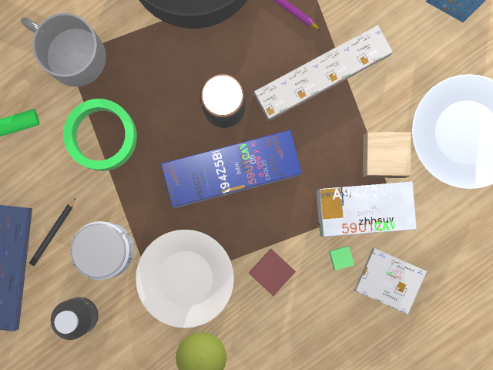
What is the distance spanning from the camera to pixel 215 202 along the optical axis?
5.593ft

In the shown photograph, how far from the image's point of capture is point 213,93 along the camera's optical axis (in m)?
1.565

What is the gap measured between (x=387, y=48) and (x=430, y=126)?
0.425 ft

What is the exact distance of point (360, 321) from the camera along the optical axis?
1.698 meters

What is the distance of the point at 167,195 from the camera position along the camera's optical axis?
170.5 centimetres

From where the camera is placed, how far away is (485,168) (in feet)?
5.570

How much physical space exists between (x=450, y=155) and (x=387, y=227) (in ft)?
0.537

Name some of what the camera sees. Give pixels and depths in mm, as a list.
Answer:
- box (323, 72): 1678 mm
- pencil (51, 233): 1694 mm

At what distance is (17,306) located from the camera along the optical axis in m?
1.665

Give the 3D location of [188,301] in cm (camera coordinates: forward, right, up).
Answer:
(169.5, -8.4, -16.7)

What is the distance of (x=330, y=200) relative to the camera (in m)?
1.625

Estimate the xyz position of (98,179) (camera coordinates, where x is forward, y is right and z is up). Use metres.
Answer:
(1.706, -0.215, 0.007)

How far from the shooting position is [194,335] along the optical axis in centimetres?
165.0

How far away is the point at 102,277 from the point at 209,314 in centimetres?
17.4

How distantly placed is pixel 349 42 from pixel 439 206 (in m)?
0.272
